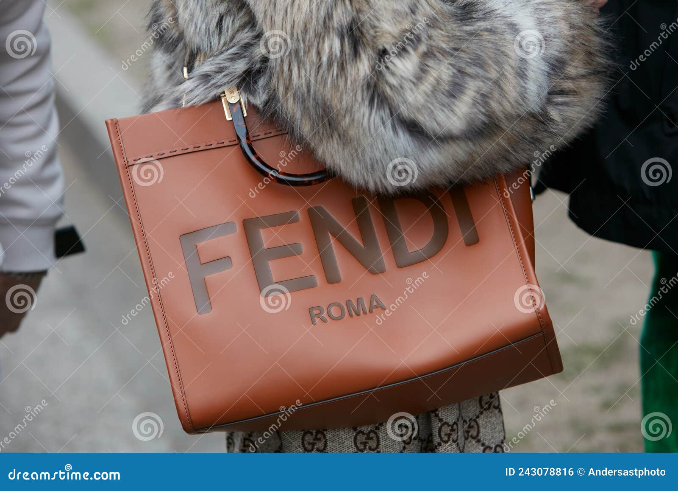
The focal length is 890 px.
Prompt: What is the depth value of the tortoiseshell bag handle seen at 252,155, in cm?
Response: From the viewpoint of this photo, the tortoiseshell bag handle seen at 252,155 is 83.5 centimeters away.

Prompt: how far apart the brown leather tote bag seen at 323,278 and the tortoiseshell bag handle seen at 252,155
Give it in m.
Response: In the real scene, the brown leather tote bag seen at 323,278 and the tortoiseshell bag handle seen at 252,155 are separated by 0.133 meters, point to point.

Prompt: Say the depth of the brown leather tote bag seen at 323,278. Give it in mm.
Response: Relative to the camera, the brown leather tote bag seen at 323,278 sits at a depth of 847 millimeters.

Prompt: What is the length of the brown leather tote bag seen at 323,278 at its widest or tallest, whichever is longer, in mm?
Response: From one end to the other, the brown leather tote bag seen at 323,278 is roughly 425 millimeters.

